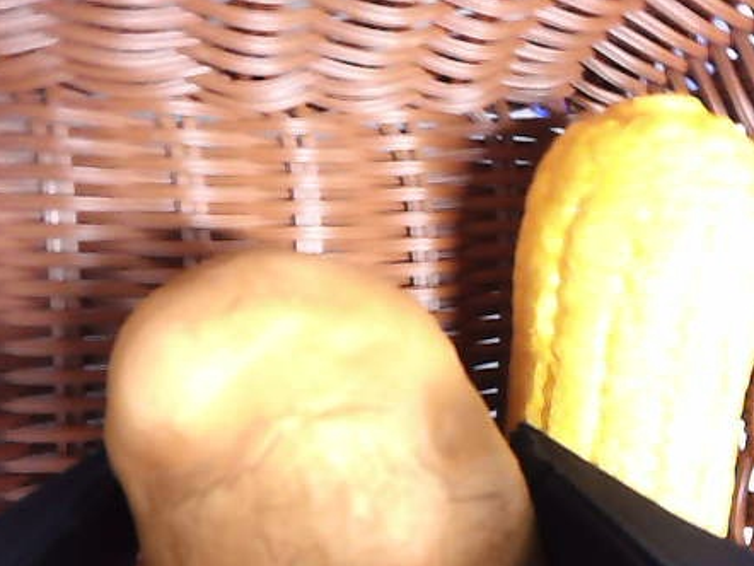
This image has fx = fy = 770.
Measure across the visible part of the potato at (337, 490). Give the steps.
Physical size ≈ 5.3 cm
Edge pixels: (140, 535), (511, 452)
Size in pixels = √((511 - 140)² + (535 - 452)²) = 380 px
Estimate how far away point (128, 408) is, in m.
0.10
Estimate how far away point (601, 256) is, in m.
0.15
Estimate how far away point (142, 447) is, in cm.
9.8
